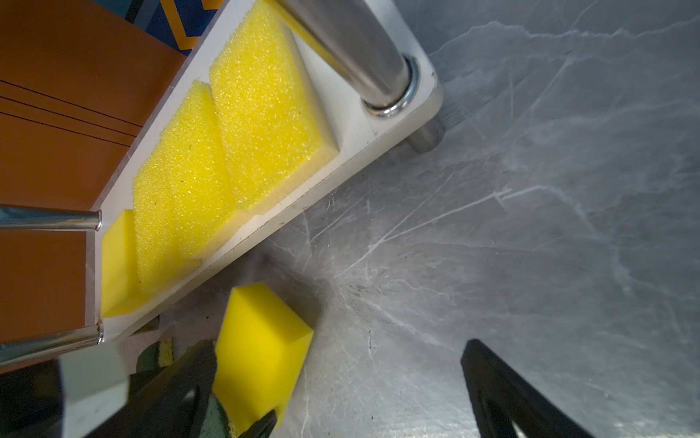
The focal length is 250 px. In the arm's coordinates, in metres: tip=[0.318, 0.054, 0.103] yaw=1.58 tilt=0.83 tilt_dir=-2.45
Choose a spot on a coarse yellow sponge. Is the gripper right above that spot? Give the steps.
Coarse yellow sponge: pixel (210, 216)
Where the gripper would land: (415, 306)
Error right in the image ≈ -0.106 m
Error up in the image ≈ 0.058 m
Image right, in the arm's axes = (cos(yaw), sin(yaw)) = (cos(1.58), sin(1.58)) = (-0.009, 1.000)
Image up, in the arm's axes = (-sin(yaw), cos(yaw)) = (-1.000, -0.009)
Move = error right · image right + error up · image up = -0.106 · (-0.009, 1.000) + 0.058 · (-1.000, -0.009) = (-0.057, -0.107) m
Goal = tip + move = (0.318, 0.054) + (-0.057, -0.107) = (0.261, -0.053) m
Length of the move = √((-0.057)² + (-0.107)²) = 0.121 m
Lined up (within 0.02 m)? 0.121 ≥ 0.02, so no
